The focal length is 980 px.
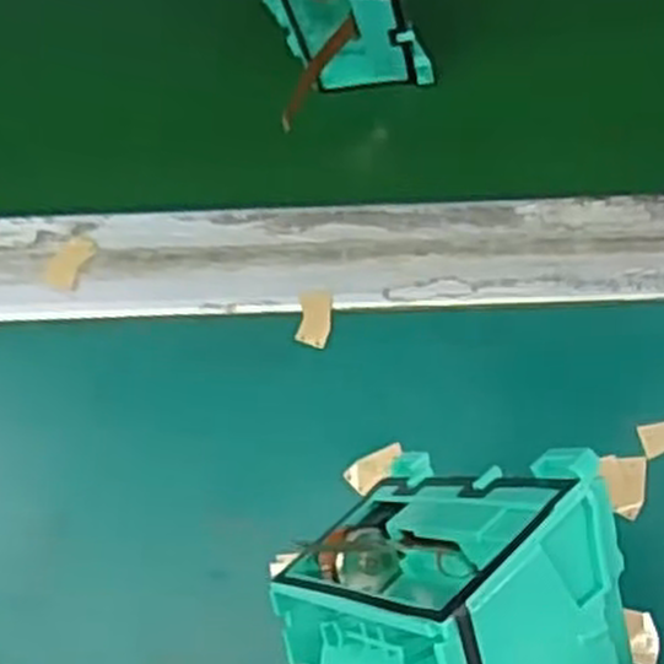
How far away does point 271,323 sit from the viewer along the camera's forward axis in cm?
35.6

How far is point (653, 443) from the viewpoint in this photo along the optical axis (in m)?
0.316

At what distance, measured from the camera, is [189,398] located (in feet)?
1.167

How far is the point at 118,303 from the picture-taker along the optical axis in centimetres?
36.8

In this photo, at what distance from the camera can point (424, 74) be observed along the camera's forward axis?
0.370m

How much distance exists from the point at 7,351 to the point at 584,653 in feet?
0.875

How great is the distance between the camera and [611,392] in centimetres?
32.5

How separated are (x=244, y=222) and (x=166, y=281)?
0.034m

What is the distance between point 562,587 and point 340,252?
21.4cm

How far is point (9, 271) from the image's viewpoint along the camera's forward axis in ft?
1.252

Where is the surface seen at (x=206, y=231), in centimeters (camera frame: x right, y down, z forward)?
(-4.2, -3.4, 37.1)

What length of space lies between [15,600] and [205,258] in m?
0.135

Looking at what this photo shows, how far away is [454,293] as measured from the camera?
1.138 feet

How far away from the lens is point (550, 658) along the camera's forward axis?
15.4 centimetres

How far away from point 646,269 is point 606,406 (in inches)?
1.98

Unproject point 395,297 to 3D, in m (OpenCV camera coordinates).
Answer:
(0.023, -0.011, 0.350)

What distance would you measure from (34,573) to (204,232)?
0.433ft

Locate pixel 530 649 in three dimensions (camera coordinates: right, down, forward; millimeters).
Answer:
(32, 52, 153)
